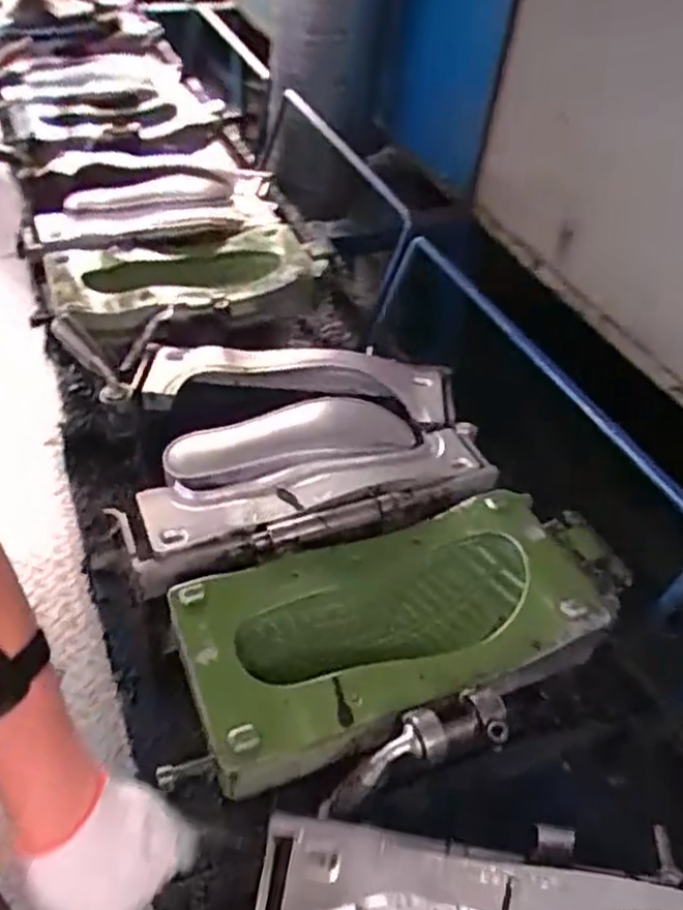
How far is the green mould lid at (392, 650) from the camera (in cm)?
62.9
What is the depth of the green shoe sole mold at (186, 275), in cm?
97.6
